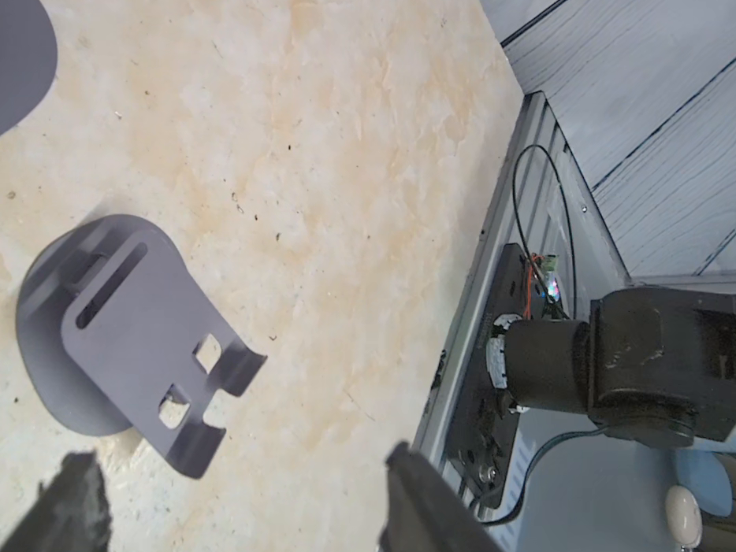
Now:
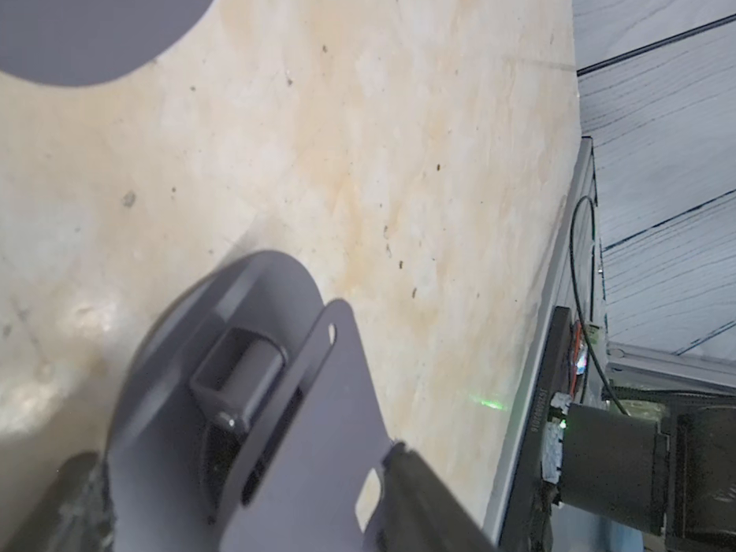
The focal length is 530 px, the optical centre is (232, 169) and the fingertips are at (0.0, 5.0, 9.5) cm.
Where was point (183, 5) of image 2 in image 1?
[28, 95]
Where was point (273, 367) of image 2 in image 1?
[104, 267]
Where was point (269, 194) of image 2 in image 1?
[113, 182]
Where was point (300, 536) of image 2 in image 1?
[140, 359]
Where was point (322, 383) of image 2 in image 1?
[138, 271]
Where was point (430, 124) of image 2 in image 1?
[272, 119]
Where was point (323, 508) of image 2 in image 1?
[158, 346]
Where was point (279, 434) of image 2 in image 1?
[107, 297]
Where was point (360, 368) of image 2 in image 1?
[174, 263]
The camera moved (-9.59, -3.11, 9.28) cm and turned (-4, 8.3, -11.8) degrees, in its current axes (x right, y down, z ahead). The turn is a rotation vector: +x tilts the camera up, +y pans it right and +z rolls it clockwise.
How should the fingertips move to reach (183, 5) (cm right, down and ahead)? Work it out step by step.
Match in image 1: (28, 95)
Lens distortion: small
Without the rotation = (28, 95) rotated by (4, -8.3, 11.8) degrees = (-44, -2)
Shift in x = -44 - 183 = -227 px
Pixels from centre = -44 - 232 = -276 px
Depth = (focal length * move right - pixels from centre * move ahead) / shift = (530 * (-9.59) - (-276) * 9.28) / (-227) = (-5082.7 - (-2561.28)) / (-227) = -2521.42 / (-227) = 11.1 cm
Right of the camera ≈ -1.0 cm
Down from the camera ≈ -3.2 cm
From the fingertips = (right, down, depth) - fingertips = (-1.0, -3.2, 11.1) - (0.0, 5.0, 9.5) = (-1.0, -8.2, 1.6) cm
Between the fingers? no
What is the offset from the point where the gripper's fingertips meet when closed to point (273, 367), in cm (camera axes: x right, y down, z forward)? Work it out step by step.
Match in image 1: (104, 267)
Lens distortion: small
Without the rotation = (104, 267) rotated by (4, -8.3, 11.8) degrees = (7, 196)
Shift in x = 7 - 273 = -266 px
Pixels from centre = 7 - 232 = -225 px
Depth = (focal length * move right - pixels from centre * move ahead) / shift = (530 * (-9.59) - (-225) * 9.28) / (-266) = (-5082.7 - (-2088)) / (-266) = -2994.7 / (-266) = 11.3 cm
Right of the camera ≈ 0.9 cm
Down from the camera ≈ 3.9 cm
From the fingertips = (right, down, depth) - fingertips = (0.9, 3.9, 11.3) - (0.0, 5.0, 9.5) = (0.9, -1.1, 1.8) cm
Between the fingers? no
